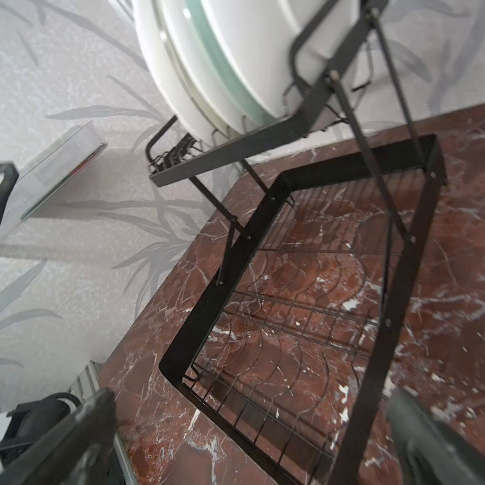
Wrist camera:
Q1. In camera terms, does the TCP go up or down to point at the white plate at (256, 27)?
A: up
B: down
A1. A

Q2. Where is the white plate at (256, 27) left-right relative to the gripper fingers, and how far? [mm]
A2. Right 3 mm.

Q3. how far in front of the tool tip is the white plate at (256, 27), along the approach
A: 283 mm
B: 152 mm
A3. B

